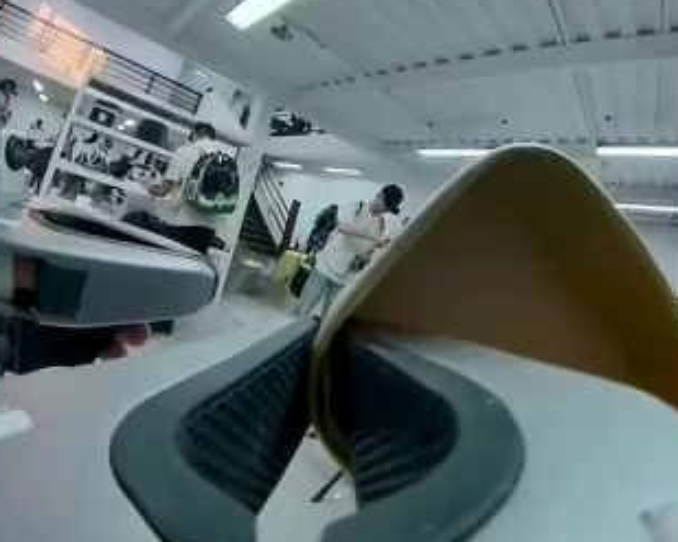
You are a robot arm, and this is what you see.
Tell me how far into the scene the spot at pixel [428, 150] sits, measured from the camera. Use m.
It's roughly 4.268 metres from the lens.

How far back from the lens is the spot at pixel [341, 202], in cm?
The spot at pixel [341, 202] sits about 587.9 centimetres away.

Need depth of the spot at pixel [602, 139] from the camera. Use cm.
The camera is 333.0 centimetres from the spot at pixel [602, 139].

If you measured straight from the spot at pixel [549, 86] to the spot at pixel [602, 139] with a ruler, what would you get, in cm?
About 146.2 centimetres.

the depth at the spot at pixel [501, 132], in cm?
It's about 404.8 centimetres away.

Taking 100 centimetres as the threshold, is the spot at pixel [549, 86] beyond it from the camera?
yes

